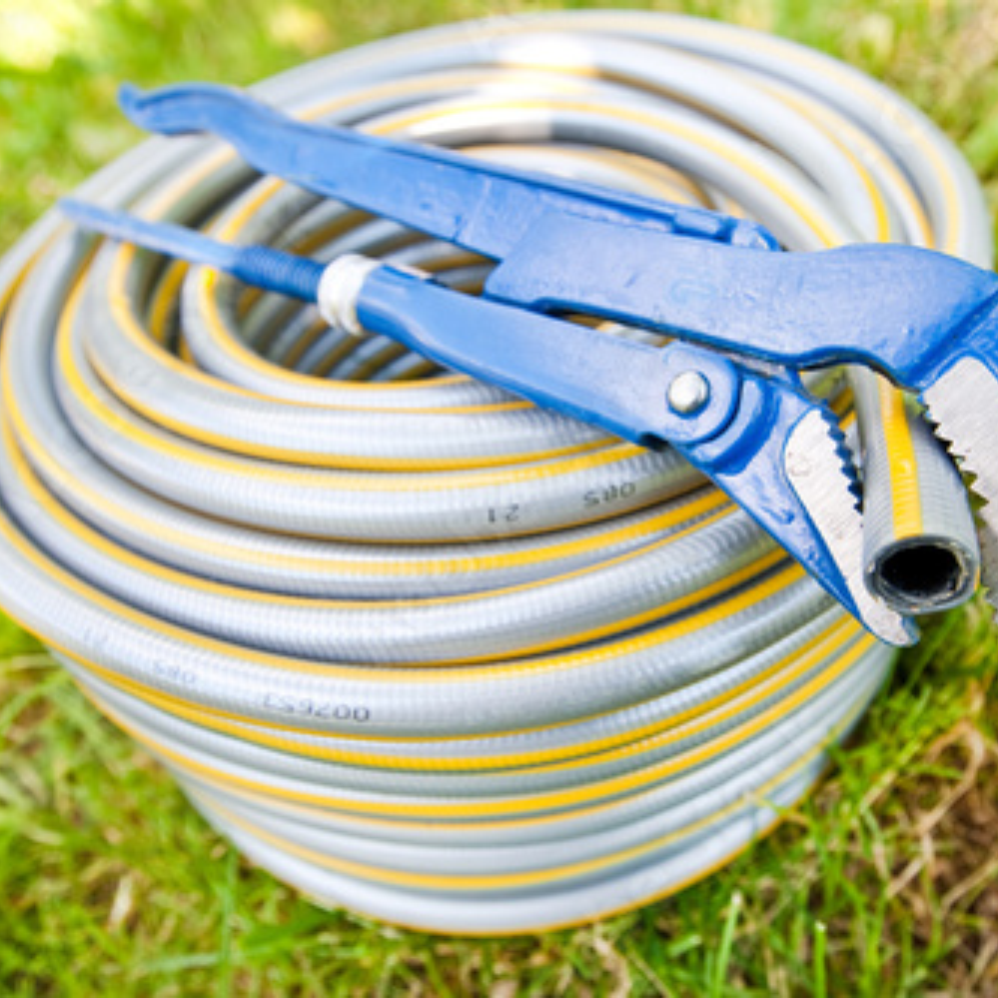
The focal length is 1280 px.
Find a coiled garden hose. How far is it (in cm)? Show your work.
Location: (427, 507)
Opposite edges: (76, 669), (984, 220)
Size in pixels = sqrt((984 - 76)^2 + (669 - 220)^2) = 1013 px
True size: about 40.0 cm
Depth = focal length * true size / size in pixels = 1280 * 40.0 / 1013 = 50.5 cm
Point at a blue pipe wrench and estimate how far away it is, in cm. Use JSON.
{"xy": [711, 337], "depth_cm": 44.2}
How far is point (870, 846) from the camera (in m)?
0.55
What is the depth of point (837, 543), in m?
0.41
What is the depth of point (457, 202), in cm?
52.6
